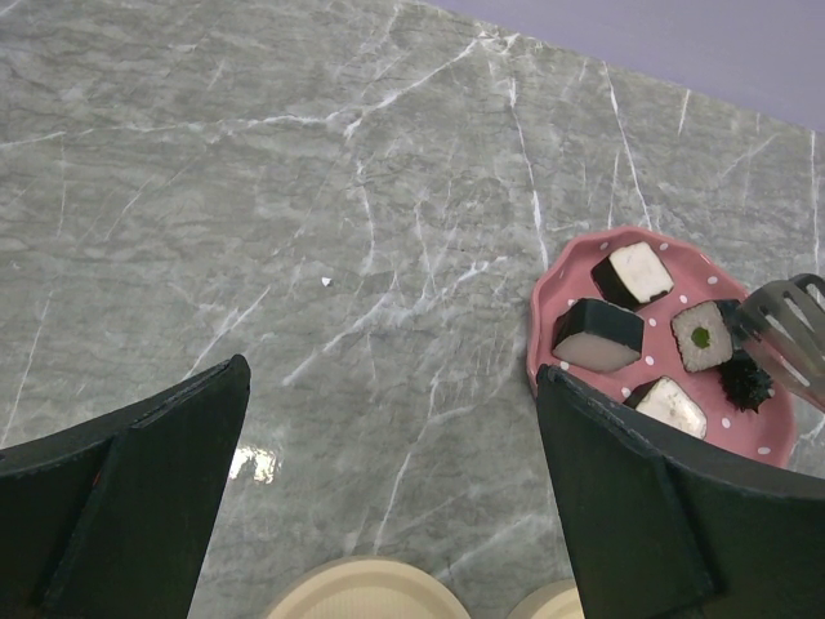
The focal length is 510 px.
* **gripper advance to level with the pink dotted plate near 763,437:** 3 in
* **approach-axis distance from fingertips to the food near 600,335:** 3 in
* **required lateral move for the pink dotted plate:** right
